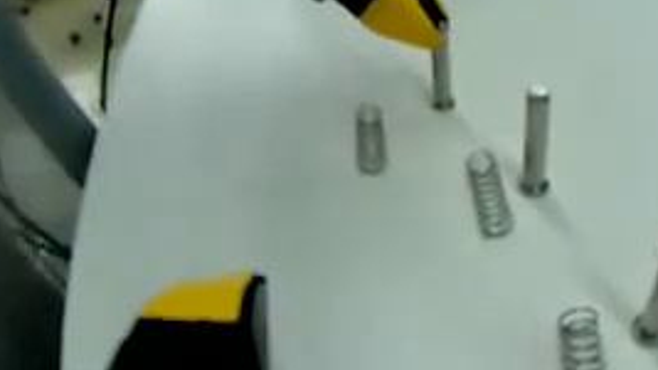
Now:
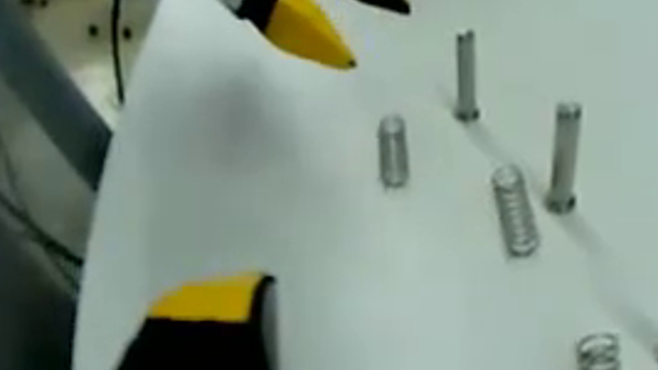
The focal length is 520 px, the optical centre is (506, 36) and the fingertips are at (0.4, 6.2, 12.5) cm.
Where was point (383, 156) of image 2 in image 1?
[361, 144]
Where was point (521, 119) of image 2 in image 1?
[494, 107]
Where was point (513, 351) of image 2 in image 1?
[491, 327]
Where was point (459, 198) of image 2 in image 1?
[435, 183]
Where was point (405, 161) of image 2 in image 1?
[382, 148]
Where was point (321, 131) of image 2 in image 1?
[301, 121]
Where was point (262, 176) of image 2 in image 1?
[245, 167]
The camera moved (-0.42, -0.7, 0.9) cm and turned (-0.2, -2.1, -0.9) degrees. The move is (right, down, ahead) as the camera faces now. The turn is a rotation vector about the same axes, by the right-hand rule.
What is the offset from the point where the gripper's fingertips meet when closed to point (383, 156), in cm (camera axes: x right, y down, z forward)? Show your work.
Match in image 1: (361, 144)
Lens distortion: small
Without the rotation = (361, 144) rotated by (0.2, 2.1, 0.9) degrees = (380, 139)
Parallax in y = 139 - 156 = -17 px
Pixels from centre = 139 - 36 = 103 px
Depth = (focal length · move down - pixels from centre · move ahead) / parallax = (520 · (-0.7) - 103 · 0.9) / (-17) = (-364 - 92.7) / (-17) = -456.7 / (-17) = 26.9 cm
Right of the camera ≈ -6.6 cm
Down from the camera ≈ 6.4 cm
From the fingertips = (right, down, depth) - fingertips = (-6.6, 6.4, 26.9) - (0.4, 6.2, 12.5) = (-7.0, 0.2, 14.4) cm
If I closed now, would that point be between the fingertips? no
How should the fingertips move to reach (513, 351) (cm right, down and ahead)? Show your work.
Match in image 1: (491, 327)
Lens distortion: too large to triangulate
Estimated depth ≈ 17.3 cm
Right of the camera ≈ 0.3 cm
Down from the camera ≈ 12.0 cm
From the fingertips = (right, down, depth) - fingertips = (0.3, 12.0, 17.3) - (0.4, 6.2, 12.5) = (-0.1, 5.8, 4.8) cm
If I closed now, would that point be between the fingertips? no
